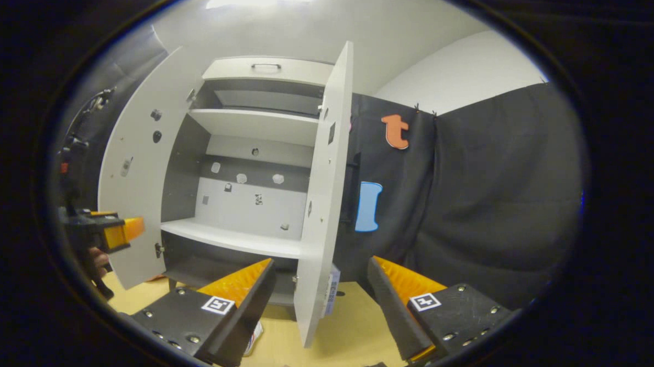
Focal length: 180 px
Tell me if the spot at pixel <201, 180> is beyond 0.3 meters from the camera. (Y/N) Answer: Y
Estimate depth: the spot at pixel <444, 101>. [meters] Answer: 1.051 meters
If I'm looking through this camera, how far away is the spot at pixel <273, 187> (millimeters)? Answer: 713 millimeters
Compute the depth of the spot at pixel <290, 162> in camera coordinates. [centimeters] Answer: 74.3 centimeters
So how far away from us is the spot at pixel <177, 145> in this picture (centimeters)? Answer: 41.7 centimeters
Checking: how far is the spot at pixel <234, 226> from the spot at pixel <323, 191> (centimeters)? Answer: 57.0 centimeters
